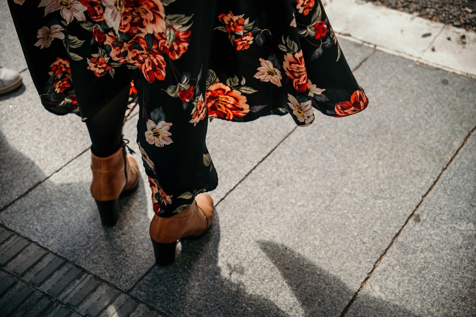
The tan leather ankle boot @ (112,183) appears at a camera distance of 140.7 centimeters.
